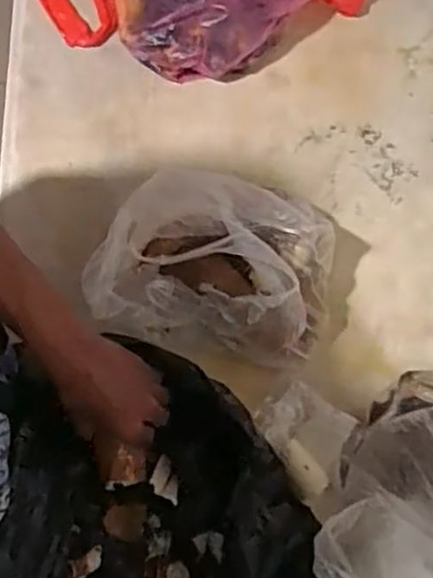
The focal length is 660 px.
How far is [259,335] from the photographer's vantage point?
685 millimetres

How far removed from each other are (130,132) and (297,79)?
0.720ft

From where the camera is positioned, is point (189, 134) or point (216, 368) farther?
point (189, 134)

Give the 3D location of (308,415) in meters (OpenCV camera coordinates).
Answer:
(0.094, 0.130, 0.700)

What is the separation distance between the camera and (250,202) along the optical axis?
66.1 centimetres

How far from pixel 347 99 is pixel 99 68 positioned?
1.001ft

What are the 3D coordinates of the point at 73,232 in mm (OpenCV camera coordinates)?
(-155, -61, 709)

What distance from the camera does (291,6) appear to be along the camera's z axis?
2.568 ft

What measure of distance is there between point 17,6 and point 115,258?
14.21 inches

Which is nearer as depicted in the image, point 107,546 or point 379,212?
point 107,546

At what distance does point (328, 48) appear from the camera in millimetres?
843

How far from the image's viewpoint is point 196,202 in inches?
25.21

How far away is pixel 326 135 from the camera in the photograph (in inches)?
31.94

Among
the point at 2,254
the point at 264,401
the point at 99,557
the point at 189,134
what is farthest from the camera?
the point at 189,134

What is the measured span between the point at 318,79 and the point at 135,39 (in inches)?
9.07

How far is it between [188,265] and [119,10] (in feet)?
1.085

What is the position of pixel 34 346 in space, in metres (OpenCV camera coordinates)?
(-0.151, 0.047, 0.541)

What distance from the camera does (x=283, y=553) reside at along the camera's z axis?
0.610 m

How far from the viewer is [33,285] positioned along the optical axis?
53.3cm

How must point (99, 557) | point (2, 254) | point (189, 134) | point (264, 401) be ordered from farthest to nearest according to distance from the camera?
point (189, 134)
point (264, 401)
point (99, 557)
point (2, 254)

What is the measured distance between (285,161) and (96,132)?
0.230m

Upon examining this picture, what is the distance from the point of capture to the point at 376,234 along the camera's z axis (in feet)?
2.578

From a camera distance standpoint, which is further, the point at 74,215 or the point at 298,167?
the point at 298,167
